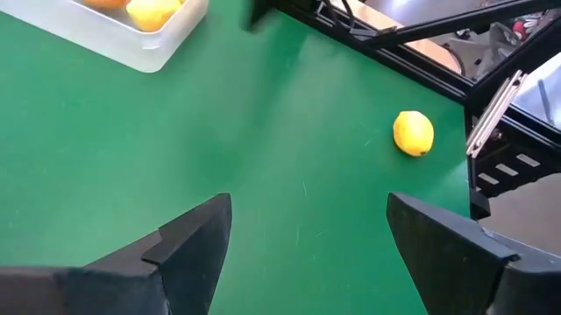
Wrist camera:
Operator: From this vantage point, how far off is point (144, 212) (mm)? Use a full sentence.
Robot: Point (144, 212) has a depth from the camera of 273 millimetres.
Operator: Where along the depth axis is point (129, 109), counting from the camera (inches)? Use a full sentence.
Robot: Point (129, 109) has a depth from the camera of 13 inches.
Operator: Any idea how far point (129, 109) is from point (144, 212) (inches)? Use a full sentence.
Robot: A straight line from point (129, 109) to point (144, 212) would be 5 inches long.
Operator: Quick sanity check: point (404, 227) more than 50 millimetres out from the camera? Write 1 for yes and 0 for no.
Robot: 1
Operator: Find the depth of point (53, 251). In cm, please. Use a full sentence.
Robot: Relative to the camera, point (53, 251) sits at a depth of 24 centimetres.
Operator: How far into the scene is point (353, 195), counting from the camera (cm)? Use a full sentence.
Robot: Seen from the camera, point (353, 195) lies at a depth of 36 centimetres.
